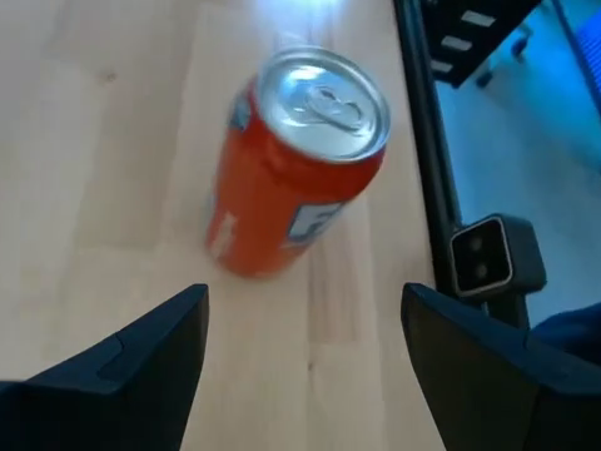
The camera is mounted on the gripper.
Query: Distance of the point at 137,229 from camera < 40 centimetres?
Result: yep
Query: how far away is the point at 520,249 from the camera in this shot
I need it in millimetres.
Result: 250 millimetres.
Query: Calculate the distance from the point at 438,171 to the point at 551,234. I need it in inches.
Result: It comes to 61.5 inches.
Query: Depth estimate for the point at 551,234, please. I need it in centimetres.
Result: 164.2 centimetres.
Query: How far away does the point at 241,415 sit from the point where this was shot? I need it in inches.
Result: Maybe 8.4 inches.
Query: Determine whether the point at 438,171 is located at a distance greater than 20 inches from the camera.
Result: nope
